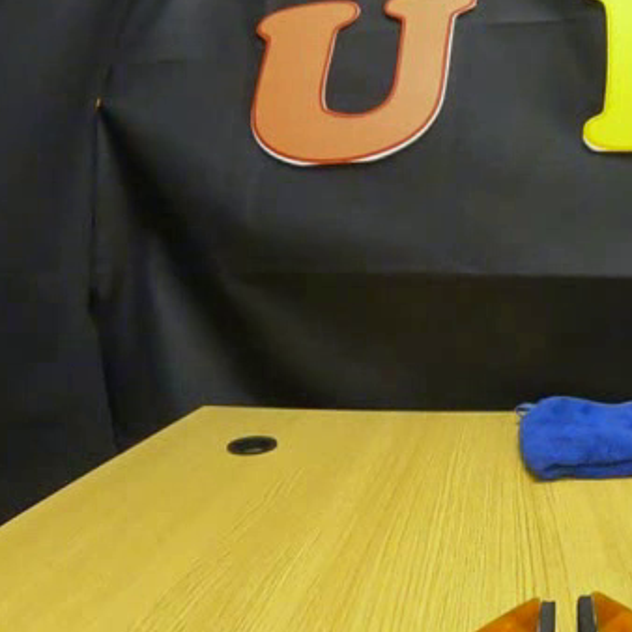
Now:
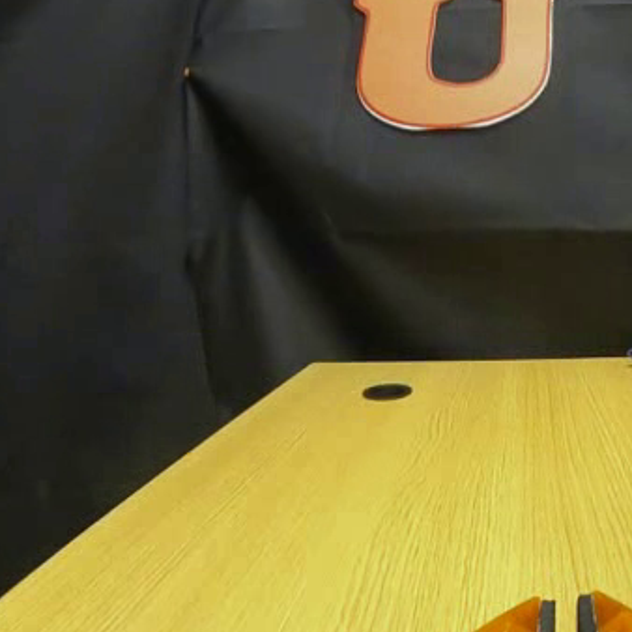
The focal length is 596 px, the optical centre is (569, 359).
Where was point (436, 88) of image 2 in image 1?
[327, 119]
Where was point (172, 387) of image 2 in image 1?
[80, 423]
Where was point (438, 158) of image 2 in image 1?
[326, 194]
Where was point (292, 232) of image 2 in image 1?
[189, 270]
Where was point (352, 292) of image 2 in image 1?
[247, 334]
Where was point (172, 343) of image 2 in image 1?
[80, 379]
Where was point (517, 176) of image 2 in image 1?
[407, 214]
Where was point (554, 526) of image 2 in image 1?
[323, 627]
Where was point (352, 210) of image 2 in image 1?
[242, 249]
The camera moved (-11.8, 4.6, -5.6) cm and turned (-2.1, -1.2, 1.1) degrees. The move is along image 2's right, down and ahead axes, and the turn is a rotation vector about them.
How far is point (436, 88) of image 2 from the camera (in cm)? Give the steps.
In image 1: (327, 119)
Lens distortion: too large to triangulate
Depth by eye ≈ 69.7 cm
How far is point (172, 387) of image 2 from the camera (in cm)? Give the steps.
In image 1: (80, 423)
Lens distortion: too large to triangulate
Depth by eye ≈ 69.4 cm
